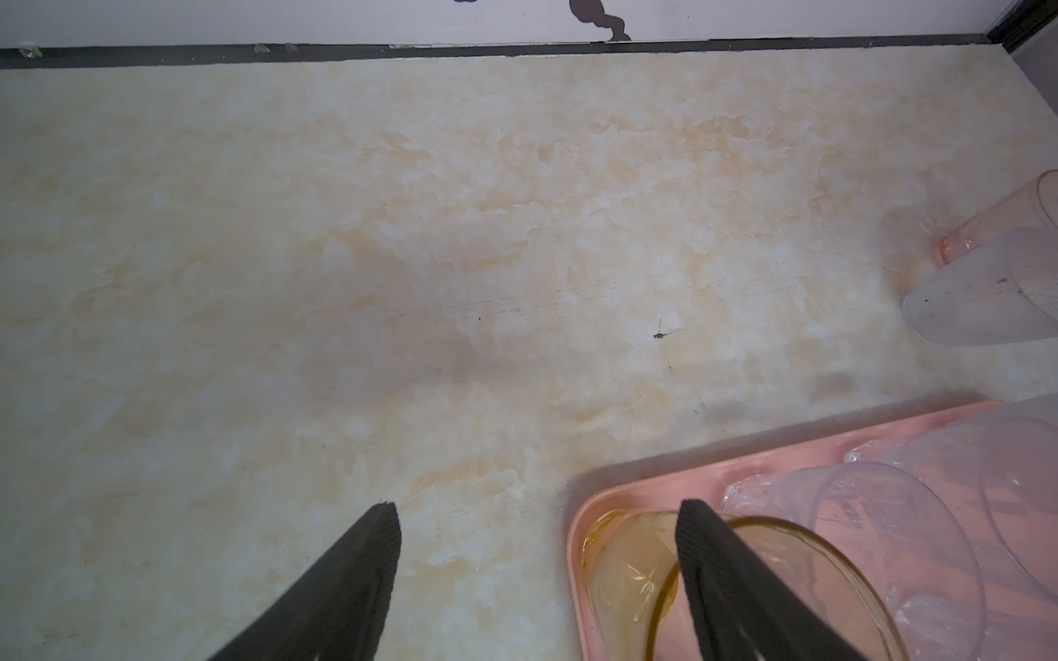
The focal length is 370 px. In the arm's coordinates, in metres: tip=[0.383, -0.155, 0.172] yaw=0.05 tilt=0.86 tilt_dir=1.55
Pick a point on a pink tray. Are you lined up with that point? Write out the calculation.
Pink tray: pixel (703, 483)
Spot straight below the gripper: (510, 497)
Gap right in the image: about 0.133 m
Gap up in the image: about 0.007 m
Image right, in the arm's axes = (cos(yaw), sin(yaw)) = (cos(0.05), sin(0.05)) = (0.999, 0.050)
Image up, in the arm's axes = (-sin(yaw), cos(yaw)) = (-0.050, 0.999)
Move = gap right * image right + gap up * image up = 0.133 * (0.999, 0.050) + 0.007 * (-0.050, 0.999) = (0.133, 0.014) m
New position = tip + move = (0.383, -0.155) + (0.133, 0.014) = (0.516, -0.141) m
Distance to move = sqrt(0.133^2 + 0.014^2) = 0.134 m
Lined up (within 0.02 m)? 0.134 >= 0.02, so no
